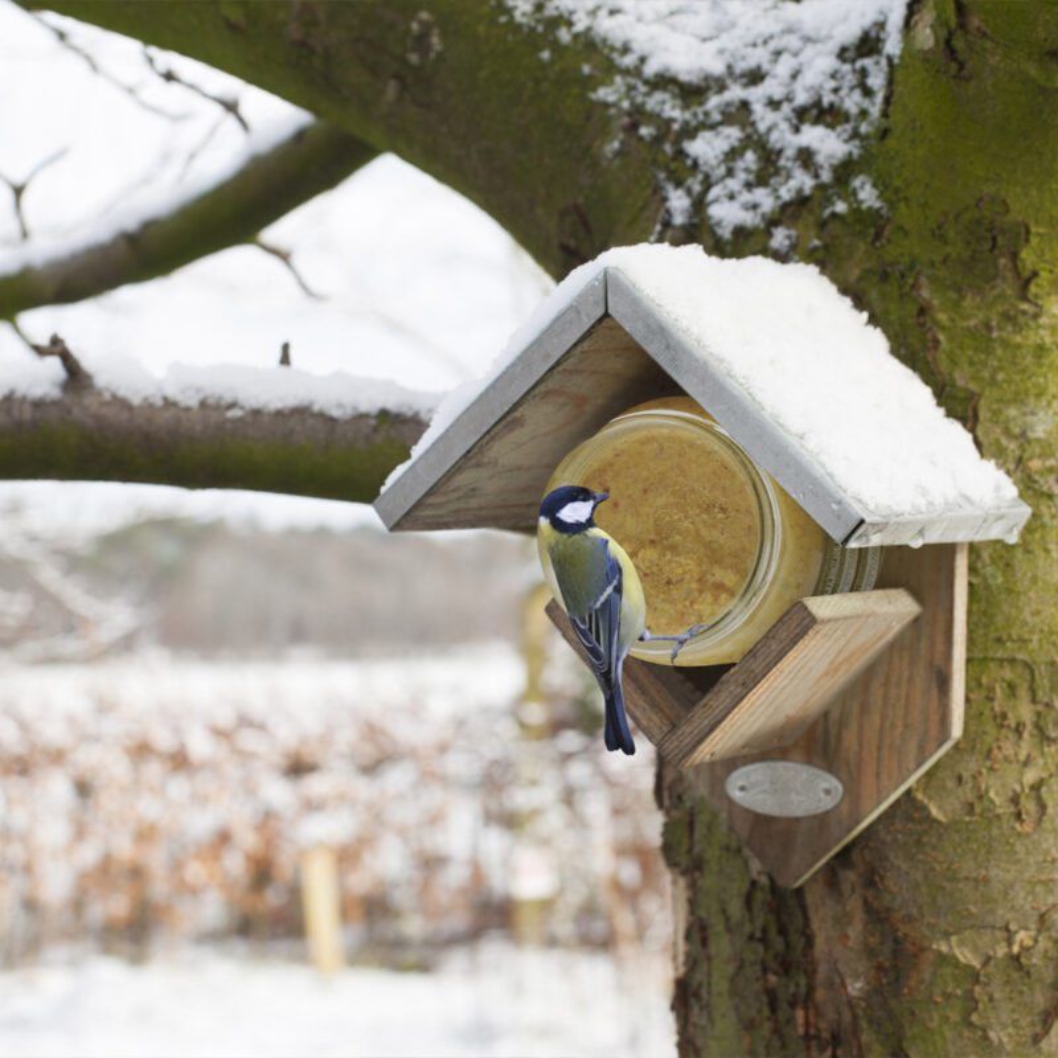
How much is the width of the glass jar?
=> Looks like 87 millimetres.
